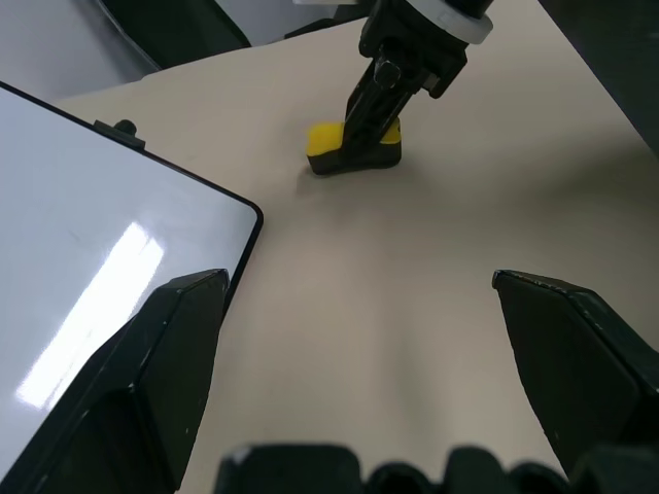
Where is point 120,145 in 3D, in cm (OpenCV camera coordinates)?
(-14.1, -6.9, 27.0)

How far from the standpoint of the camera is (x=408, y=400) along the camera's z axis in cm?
18.9

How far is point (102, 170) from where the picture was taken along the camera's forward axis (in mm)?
256

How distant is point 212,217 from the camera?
0.28 meters

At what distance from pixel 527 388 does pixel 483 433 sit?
3.77 inches

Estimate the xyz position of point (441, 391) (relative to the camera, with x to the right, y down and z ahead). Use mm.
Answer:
(52, 67, 188)

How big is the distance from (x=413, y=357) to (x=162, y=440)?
0.518 feet

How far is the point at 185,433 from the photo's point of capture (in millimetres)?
72

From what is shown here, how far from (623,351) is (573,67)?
1.196 feet

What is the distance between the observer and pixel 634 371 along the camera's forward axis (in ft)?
0.19

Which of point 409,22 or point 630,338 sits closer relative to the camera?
point 630,338

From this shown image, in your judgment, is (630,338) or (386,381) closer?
(630,338)

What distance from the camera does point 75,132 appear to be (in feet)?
0.85

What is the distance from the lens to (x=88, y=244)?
0.23 metres

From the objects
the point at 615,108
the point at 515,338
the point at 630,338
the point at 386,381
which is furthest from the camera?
the point at 615,108

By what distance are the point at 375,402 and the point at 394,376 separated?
16 mm

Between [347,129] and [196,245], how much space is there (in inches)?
5.13

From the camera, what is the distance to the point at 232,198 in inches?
11.70

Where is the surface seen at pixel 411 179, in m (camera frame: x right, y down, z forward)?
(0.060, -0.050, 0.299)

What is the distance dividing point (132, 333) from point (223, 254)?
0.21 metres

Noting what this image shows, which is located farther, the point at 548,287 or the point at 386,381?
the point at 386,381

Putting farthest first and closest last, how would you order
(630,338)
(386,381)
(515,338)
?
(386,381) > (515,338) > (630,338)

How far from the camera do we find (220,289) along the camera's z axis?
98mm
